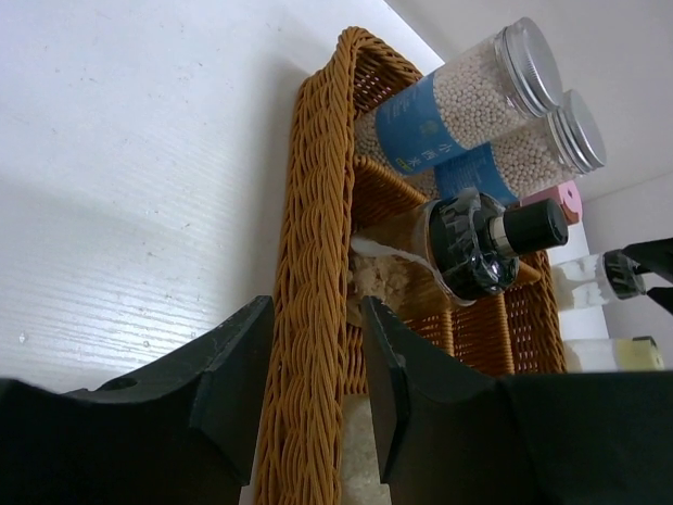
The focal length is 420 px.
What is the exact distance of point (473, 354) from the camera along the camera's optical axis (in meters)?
0.348

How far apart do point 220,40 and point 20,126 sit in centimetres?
15.1

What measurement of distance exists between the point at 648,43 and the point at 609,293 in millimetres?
337

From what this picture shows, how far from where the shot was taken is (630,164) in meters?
0.785

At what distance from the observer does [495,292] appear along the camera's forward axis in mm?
226

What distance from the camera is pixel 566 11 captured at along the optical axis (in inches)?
20.80

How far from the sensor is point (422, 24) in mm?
559

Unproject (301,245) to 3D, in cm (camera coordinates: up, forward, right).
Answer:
(0.4, 25.6, -2.1)

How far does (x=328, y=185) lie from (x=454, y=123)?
9.7 cm

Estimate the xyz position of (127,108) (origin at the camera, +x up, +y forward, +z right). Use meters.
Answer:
(0.080, 0.231, -0.115)

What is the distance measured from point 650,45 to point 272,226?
594 mm

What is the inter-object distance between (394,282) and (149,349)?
0.480 feet

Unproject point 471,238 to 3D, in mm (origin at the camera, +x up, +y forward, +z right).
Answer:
(7, 211, 67)

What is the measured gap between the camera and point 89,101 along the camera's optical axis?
21.7cm

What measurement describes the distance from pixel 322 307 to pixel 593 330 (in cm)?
63.0

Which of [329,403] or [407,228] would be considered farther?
[407,228]

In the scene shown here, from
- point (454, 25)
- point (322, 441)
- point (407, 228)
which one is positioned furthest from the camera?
point (454, 25)

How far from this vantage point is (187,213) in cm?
23.7

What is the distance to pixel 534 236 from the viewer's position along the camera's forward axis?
0.678ft

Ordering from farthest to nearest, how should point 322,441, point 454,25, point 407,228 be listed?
point 454,25 → point 407,228 → point 322,441

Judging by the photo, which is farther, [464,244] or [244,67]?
[244,67]

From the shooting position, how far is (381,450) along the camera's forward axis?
0.305ft

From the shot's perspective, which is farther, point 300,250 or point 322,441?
point 300,250
